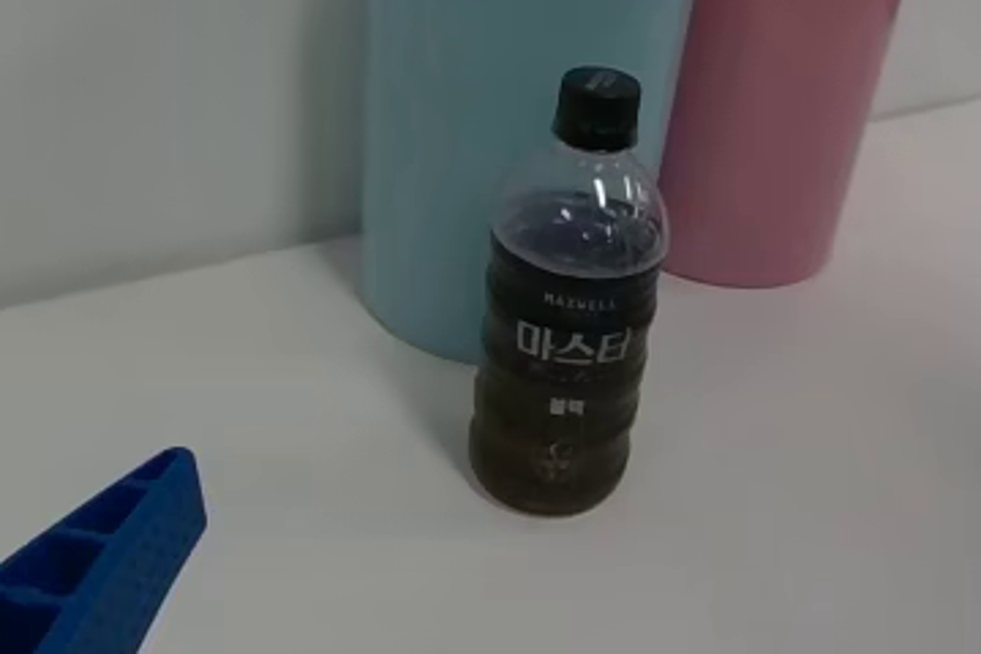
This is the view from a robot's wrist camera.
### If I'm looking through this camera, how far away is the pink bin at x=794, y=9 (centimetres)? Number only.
55.2

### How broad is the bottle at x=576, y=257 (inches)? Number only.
2.6

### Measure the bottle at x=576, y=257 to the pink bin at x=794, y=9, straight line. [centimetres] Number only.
22.4

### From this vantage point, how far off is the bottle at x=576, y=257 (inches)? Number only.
15.4

